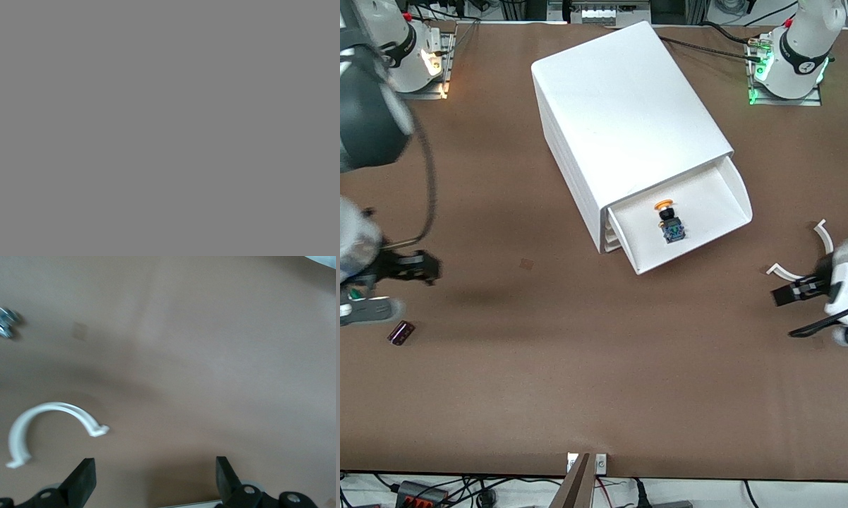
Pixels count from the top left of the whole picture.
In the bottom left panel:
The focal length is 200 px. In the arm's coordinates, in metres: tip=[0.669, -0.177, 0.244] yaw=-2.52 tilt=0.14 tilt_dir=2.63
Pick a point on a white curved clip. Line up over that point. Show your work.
White curved clip: pixel (53, 408)
Going straight down, the gripper lands at: (156, 388)
Gap right in the picture ≈ -0.201 m
Gap up in the picture ≈ -0.030 m
Picture right, in the arm's axes = (cos(yaw), sin(yaw)) = (cos(-2.52), sin(-2.52)) = (-0.813, -0.582)
Picture up, in the arm's axes = (-sin(yaw), cos(yaw)) = (0.582, -0.813)
Move = gap right × picture right + gap up × picture up = -0.201 × (-0.813, -0.582) + (-0.030) × (0.582, -0.813) = (0.146, 0.141) m
Goal = tip + move = (0.669, -0.177) + (0.146, 0.141) = (0.815, -0.036) m
Length of the move = √(0.146² + 0.141²) = 0.203 m
Lined up before the move (within 0.02 m)? 0.203 ≥ 0.02, so no
